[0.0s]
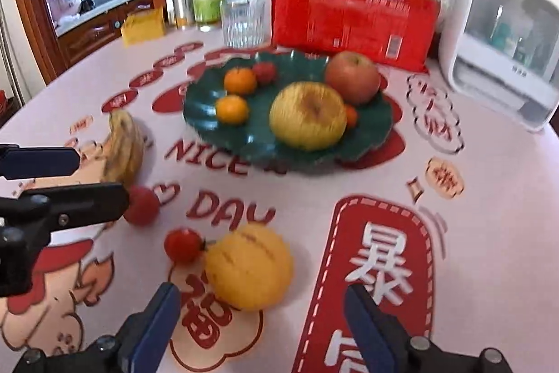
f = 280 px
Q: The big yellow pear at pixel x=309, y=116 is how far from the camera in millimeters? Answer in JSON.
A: {"result_mm": 227}
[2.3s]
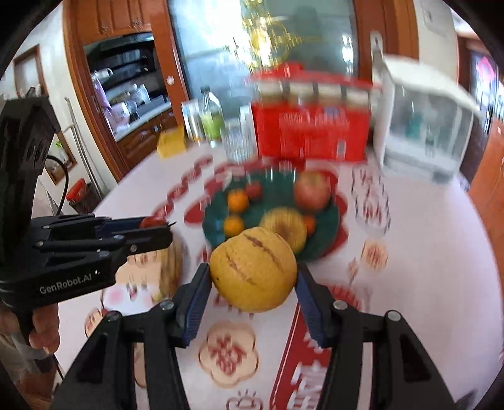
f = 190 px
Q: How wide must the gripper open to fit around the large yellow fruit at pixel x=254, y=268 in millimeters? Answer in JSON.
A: {"result_mm": 49}
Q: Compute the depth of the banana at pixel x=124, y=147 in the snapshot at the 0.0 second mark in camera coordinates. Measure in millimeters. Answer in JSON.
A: {"result_mm": 236}
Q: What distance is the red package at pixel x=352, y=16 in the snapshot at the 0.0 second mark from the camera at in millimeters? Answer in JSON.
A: {"result_mm": 351}
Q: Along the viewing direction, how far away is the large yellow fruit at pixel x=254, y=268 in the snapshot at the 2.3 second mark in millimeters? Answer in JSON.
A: {"result_mm": 96}
